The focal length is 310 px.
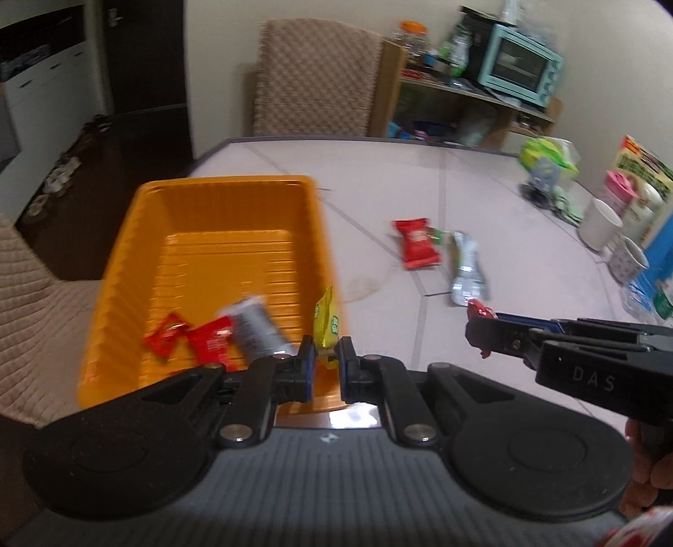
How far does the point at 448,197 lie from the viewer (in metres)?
0.517

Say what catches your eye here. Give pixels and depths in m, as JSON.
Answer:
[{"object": "small green-wrapped candy", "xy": [440, 236], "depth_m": 0.418}, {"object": "silver pouch", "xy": [466, 274], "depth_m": 0.367}, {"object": "yellow-green candy", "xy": [326, 321], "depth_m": 0.143}, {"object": "silver packet", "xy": [257, 328], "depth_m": 0.277}, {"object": "table", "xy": [378, 189], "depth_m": 0.499}, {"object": "red snack packet", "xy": [417, 244], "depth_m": 0.384}]

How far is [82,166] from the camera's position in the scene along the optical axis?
171.9 cm

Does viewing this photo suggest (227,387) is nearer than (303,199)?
Yes

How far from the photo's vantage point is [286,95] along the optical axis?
1027 millimetres

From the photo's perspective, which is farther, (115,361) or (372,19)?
(372,19)

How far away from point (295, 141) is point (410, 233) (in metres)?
0.324

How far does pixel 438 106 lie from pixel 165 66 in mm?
2295

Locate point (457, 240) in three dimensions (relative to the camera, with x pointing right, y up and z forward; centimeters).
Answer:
(17.5, 3.6, 40.1)

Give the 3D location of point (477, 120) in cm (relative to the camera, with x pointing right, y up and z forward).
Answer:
(69.7, 68.2, 123.8)

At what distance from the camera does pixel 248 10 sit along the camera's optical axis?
906 millimetres

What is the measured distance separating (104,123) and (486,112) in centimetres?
292.4

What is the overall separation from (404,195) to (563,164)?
481mm

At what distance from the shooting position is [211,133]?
1.315 meters

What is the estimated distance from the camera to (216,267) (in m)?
0.347

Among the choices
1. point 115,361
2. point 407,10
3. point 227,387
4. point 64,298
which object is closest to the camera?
point 227,387

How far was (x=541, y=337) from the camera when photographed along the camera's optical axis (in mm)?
127

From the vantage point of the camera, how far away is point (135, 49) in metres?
1.865
